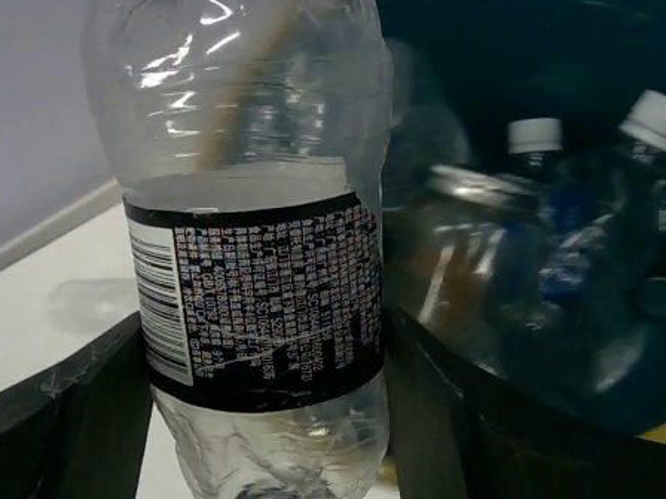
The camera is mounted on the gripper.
- In terms of distance to the camera, which is greater: point <425, 23> or point <527, 398>?
= point <425, 23>
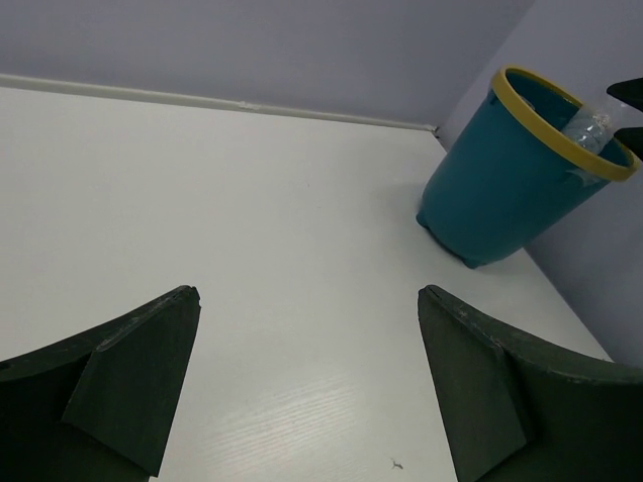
- In terms of distance to the camera, which is greater: point <358, 410> or point <186, 113>?
= point <186, 113>
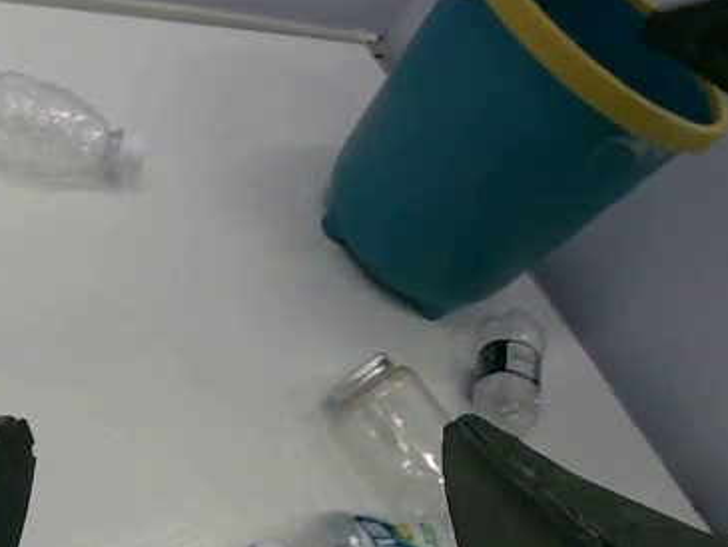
- In terms of distance to the camera, which is greater: point <459, 494> or point <312, 138>?
= point <312, 138>
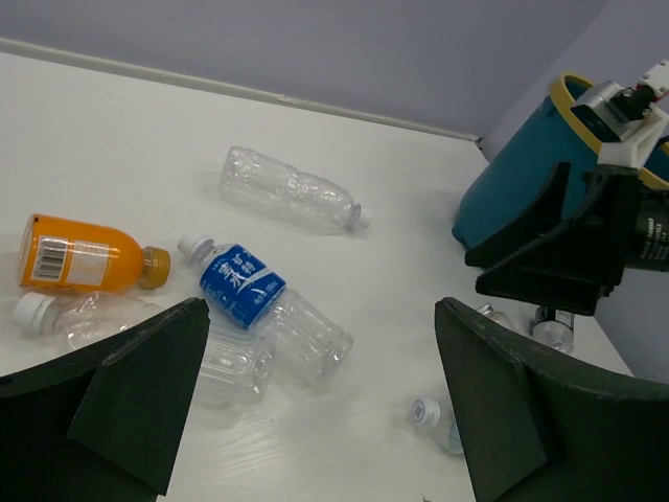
- In terms of distance to the camera, which is greater: point <582, 459> or point <110, 200>?
= point <110, 200>
